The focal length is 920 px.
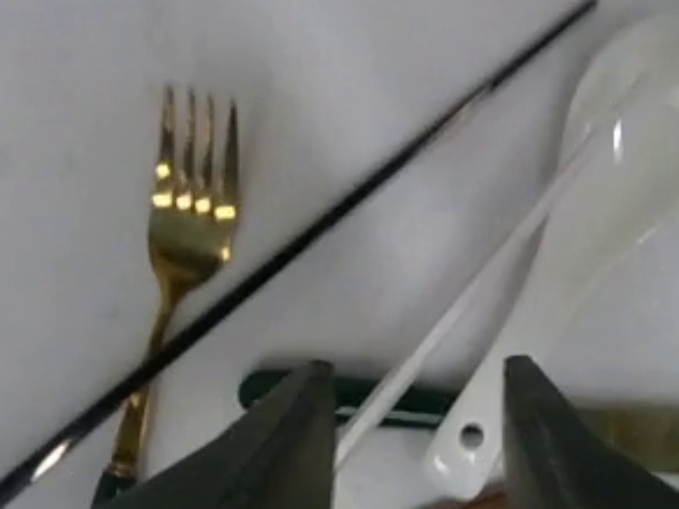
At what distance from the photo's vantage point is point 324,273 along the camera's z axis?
25.8 cm

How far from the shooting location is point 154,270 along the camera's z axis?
0.866 feet

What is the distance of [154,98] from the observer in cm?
26.5

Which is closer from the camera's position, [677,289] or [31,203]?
[677,289]

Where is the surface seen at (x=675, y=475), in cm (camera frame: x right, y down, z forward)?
(8.9, 5.9, 23.5)

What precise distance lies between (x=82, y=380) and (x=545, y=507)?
8.14 inches

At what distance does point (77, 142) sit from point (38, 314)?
5.0 centimetres

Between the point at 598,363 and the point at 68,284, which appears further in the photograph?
the point at 68,284

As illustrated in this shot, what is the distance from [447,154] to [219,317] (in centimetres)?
7.8

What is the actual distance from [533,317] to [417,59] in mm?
77

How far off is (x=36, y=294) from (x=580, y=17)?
171mm

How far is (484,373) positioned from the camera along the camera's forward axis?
0.25 meters

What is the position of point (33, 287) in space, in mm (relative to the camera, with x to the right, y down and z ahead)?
(-86, 9, 273)

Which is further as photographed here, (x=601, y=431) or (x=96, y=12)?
(x=96, y=12)

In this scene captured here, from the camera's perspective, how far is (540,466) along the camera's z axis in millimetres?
95

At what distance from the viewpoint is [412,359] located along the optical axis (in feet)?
0.83

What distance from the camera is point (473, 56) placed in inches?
9.81

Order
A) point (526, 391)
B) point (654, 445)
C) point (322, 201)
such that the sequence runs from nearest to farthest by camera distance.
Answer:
point (526, 391), point (654, 445), point (322, 201)

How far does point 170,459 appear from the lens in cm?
26.7

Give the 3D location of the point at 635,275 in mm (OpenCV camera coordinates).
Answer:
(80, 6, 242)

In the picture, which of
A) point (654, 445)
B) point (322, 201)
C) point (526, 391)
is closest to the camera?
point (526, 391)

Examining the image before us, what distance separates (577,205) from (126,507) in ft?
0.58

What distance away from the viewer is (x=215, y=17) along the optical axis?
26.2 centimetres
